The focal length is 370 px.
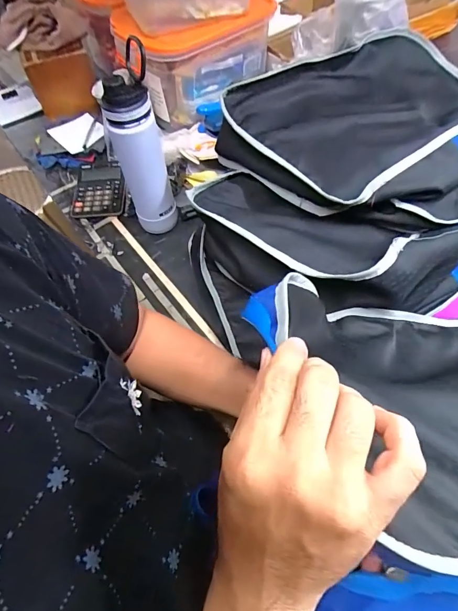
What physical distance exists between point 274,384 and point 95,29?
1134 mm

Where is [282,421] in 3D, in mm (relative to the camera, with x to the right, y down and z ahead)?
(27, 59, 188)

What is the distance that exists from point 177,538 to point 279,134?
0.520m

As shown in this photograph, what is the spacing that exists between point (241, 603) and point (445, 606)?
17.3 centimetres

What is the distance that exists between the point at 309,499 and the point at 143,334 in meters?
0.301

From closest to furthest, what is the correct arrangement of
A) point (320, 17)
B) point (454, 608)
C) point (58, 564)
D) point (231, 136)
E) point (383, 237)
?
1. point (58, 564)
2. point (454, 608)
3. point (383, 237)
4. point (231, 136)
5. point (320, 17)

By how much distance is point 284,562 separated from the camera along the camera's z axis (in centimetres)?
18.5

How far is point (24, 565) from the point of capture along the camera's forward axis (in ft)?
0.703

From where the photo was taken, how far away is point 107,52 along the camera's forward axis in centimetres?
102.7

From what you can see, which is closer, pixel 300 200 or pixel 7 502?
pixel 7 502

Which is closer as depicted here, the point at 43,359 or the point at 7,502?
the point at 7,502

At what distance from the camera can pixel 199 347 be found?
0.420 metres

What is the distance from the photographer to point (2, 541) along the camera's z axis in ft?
0.673

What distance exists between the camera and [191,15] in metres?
0.787

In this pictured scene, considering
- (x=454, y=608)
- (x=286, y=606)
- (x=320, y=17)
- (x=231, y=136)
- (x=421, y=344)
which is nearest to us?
(x=286, y=606)

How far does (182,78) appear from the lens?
2.728 ft

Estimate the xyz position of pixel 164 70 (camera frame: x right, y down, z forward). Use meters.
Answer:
(-0.139, -0.503, 0.788)

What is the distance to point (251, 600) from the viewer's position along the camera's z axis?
195 millimetres

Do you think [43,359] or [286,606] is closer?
[286,606]

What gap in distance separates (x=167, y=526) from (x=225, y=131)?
54.2cm

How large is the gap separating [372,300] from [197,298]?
1.008 ft

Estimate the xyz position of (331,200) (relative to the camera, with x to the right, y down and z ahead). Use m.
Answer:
(0.130, -0.133, 0.467)

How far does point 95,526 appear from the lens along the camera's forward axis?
26.8cm
